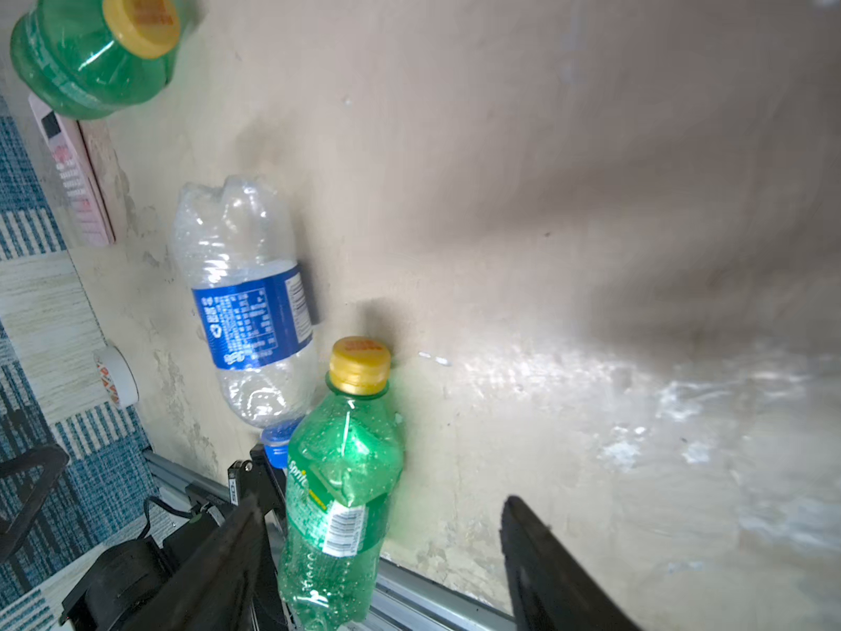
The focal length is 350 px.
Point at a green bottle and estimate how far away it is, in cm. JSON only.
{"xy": [345, 450], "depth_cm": 17.1}
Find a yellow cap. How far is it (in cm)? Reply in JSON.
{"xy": [142, 22], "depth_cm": 17.2}
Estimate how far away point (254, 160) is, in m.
0.209
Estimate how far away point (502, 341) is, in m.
0.147
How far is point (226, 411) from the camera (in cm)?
35.4
